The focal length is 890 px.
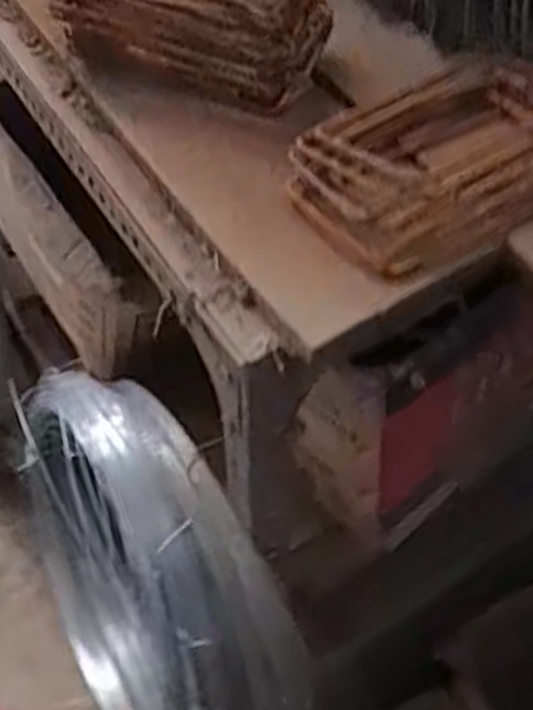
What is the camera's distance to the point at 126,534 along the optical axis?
0.741 metres

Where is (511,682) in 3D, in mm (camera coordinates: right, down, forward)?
(352, 470, 1371)

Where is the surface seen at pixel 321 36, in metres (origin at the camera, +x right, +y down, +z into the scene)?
(0.044, -0.254, 0.688)

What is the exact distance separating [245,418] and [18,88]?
387 millimetres

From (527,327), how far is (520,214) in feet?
0.480

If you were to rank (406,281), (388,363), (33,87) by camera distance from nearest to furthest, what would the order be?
(406,281)
(388,363)
(33,87)

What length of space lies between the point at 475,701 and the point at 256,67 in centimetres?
100.6

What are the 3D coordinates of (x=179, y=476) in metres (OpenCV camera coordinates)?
(-0.073, 0.100, 0.753)

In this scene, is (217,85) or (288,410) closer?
(288,410)

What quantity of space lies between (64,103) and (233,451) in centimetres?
31.6

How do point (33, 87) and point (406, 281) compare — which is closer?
point (406, 281)

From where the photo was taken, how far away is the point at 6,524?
1569 millimetres

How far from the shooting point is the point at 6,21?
31.51 inches

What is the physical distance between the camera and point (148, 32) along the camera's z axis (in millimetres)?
678

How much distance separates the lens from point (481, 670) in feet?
4.490

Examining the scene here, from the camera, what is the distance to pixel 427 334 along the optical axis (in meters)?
0.630

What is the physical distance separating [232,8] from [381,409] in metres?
0.319

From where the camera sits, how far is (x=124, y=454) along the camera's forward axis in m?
0.795

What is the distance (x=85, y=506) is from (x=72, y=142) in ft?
1.174

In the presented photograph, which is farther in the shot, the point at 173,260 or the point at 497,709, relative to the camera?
the point at 497,709

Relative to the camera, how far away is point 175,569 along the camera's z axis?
0.736 metres

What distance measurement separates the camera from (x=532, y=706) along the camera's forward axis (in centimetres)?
137.2

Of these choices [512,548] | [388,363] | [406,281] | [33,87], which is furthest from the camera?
[512,548]
